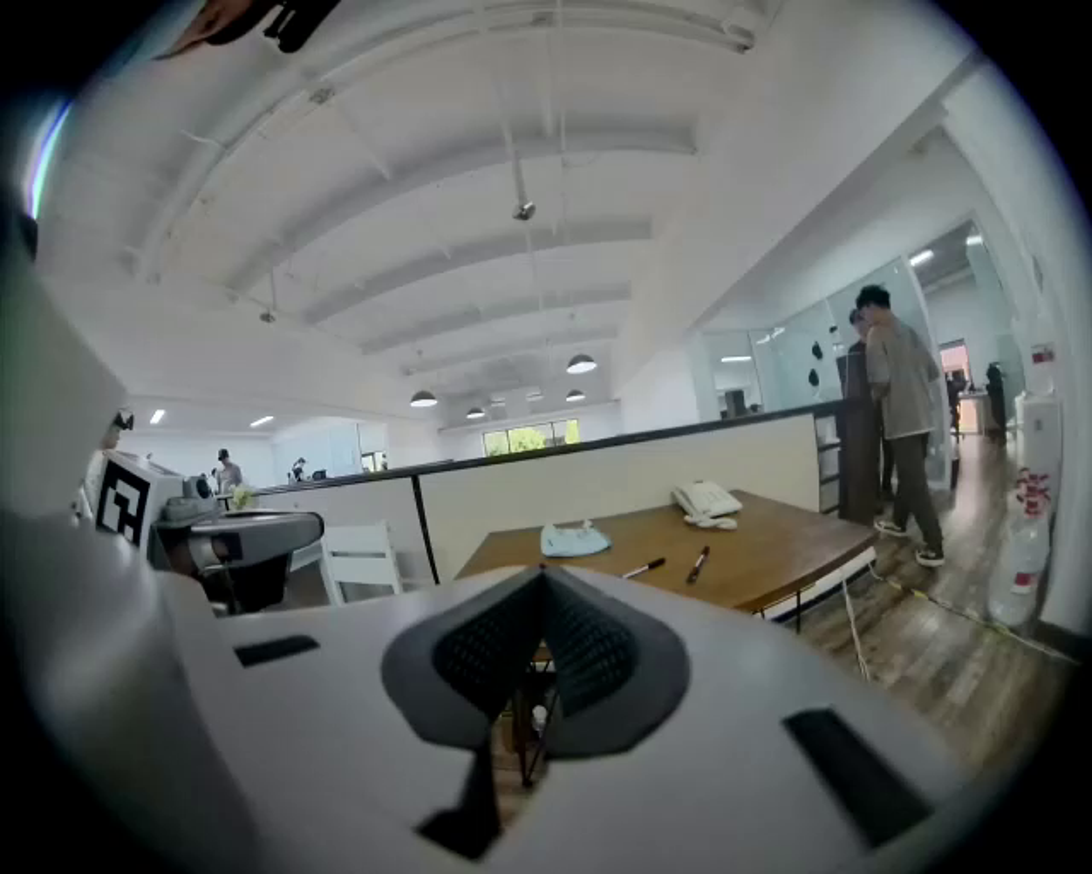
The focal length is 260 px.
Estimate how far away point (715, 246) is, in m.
1.92
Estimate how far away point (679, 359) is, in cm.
353.9
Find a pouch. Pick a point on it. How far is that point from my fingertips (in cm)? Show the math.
Where the fingertips would meet: at (533, 557), depth ~ 10.7 cm
Pouch: at (577, 540), depth ~ 66.7 cm
Ahead = object depth - fingertip depth = 66.7 - 10.7 = 56.0 cm
Right of the fingertips ~ 8.2 cm
Down from the fingertips ~ 22.8 cm
Straight-line distance = sqrt(ahead**2 + right**2 + down**2) = sqrt(56.0**2 + 8.2**2 + 22.8**2) = 61.0 cm
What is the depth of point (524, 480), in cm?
93.5
